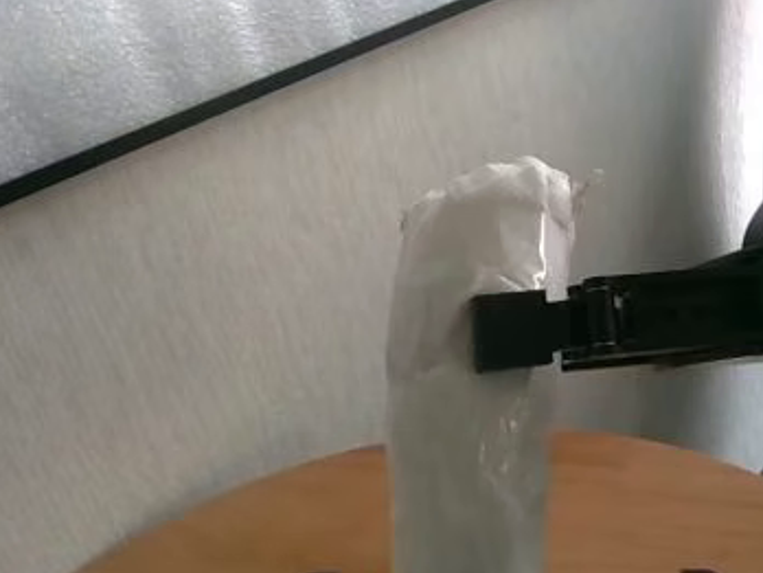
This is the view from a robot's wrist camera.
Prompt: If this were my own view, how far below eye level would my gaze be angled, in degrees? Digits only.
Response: 22

